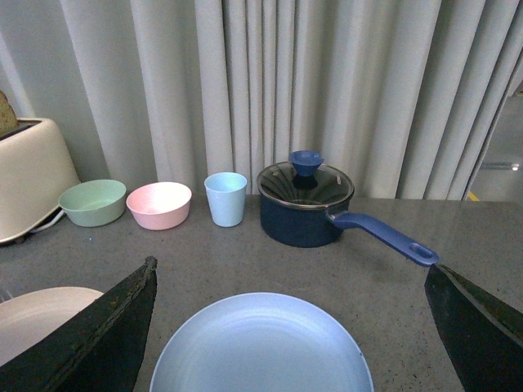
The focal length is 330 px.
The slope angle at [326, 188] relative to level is 6°.
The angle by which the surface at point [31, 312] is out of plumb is 64°.
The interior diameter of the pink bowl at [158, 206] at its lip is 11.1 cm.
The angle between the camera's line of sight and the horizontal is 28°.
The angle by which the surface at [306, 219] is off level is 82°.
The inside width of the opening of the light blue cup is 7.1 cm.
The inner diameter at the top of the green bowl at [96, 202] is 10.5 cm.
